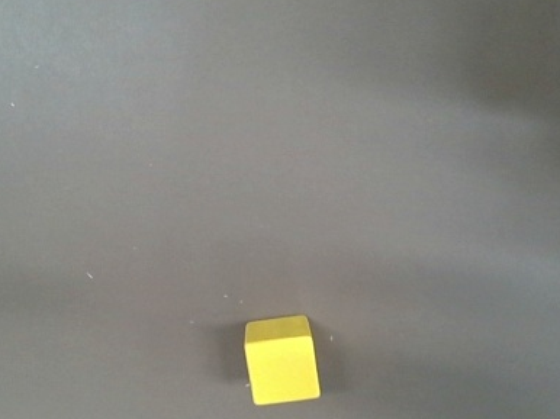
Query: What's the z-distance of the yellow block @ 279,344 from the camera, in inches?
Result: Around 15.8 inches.
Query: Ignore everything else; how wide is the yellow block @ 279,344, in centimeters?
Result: I'd put it at 4.9 centimeters.
